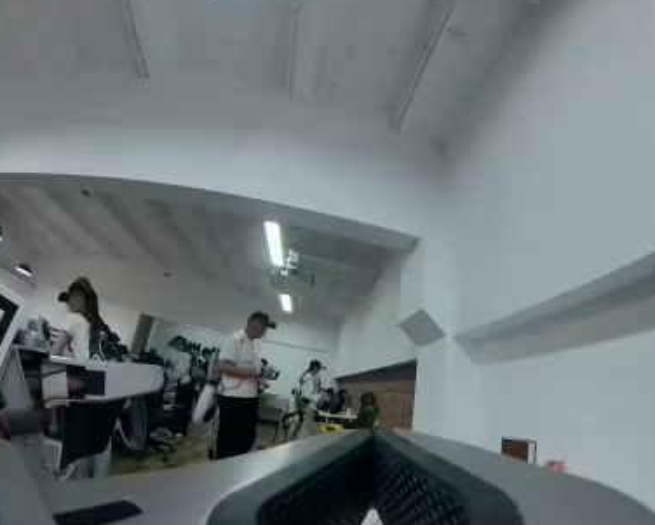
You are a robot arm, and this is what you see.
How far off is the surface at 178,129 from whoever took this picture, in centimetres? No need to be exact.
186 cm
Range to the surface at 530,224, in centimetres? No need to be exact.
86 cm
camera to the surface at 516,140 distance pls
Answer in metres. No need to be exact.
1.05 m
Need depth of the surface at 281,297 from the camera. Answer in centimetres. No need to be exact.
564 cm
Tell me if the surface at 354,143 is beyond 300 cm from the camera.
no
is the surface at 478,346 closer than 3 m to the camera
yes
